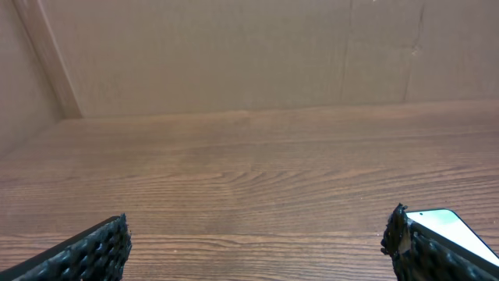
How much lateral travel brings the tool tip in line with the phone?
[a] left 215 millimetres
[b] right 215 millimetres
Answer: [b] right 215 millimetres
Work out how far the phone is from the camera's viewpoint.
[a] 524 millimetres
[b] 155 millimetres
[c] 285 millimetres
Answer: [c] 285 millimetres
